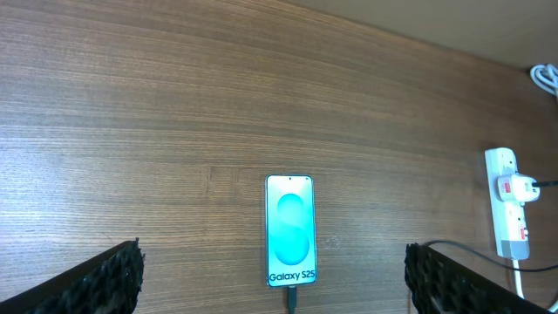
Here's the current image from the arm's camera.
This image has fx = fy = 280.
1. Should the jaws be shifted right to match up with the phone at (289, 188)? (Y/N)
Y
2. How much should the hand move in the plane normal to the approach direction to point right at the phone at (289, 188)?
Move 1.4 centimeters right and 14.0 centimeters down.
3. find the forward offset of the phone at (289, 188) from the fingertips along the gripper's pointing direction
Estimated 26.4 centimeters.
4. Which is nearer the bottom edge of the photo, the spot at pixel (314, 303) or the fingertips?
The spot at pixel (314, 303) is closer to the bottom edge than the fingertips.
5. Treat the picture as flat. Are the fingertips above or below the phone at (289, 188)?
The fingertips appear below the phone at (289, 188) in the picture.
